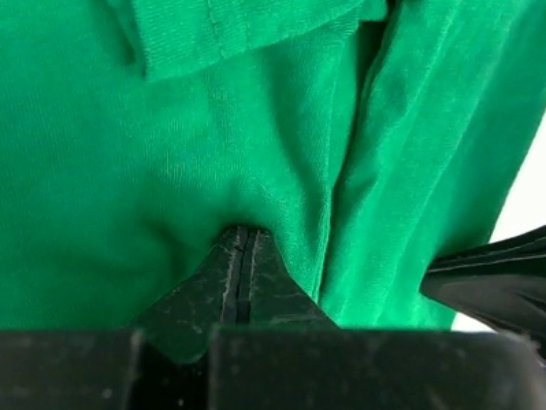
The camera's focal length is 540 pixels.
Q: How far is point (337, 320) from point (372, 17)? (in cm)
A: 11.1
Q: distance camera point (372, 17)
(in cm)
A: 13.7
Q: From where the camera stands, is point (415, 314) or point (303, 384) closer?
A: point (303, 384)
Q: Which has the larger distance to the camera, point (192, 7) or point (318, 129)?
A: point (318, 129)
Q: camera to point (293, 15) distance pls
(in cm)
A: 12.0
